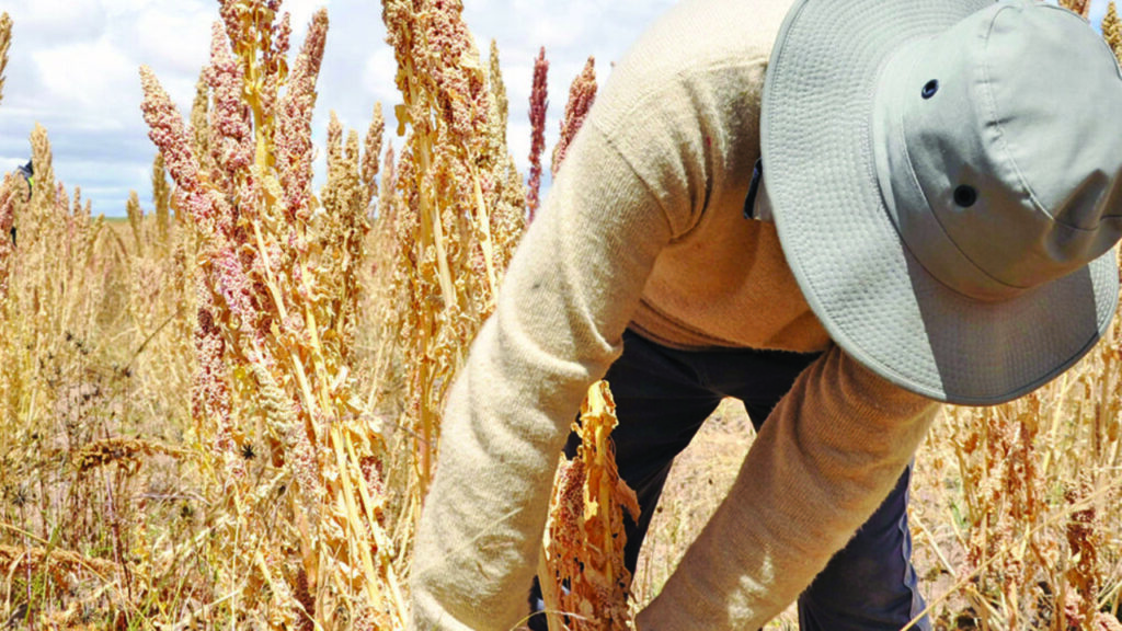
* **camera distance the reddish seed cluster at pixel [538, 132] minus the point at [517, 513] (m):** 1.10
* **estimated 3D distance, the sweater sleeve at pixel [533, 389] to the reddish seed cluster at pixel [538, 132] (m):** 1.20
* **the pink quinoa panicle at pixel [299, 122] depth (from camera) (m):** 1.36
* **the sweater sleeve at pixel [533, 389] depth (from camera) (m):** 1.12
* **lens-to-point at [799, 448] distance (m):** 1.27
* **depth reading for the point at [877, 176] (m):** 1.10
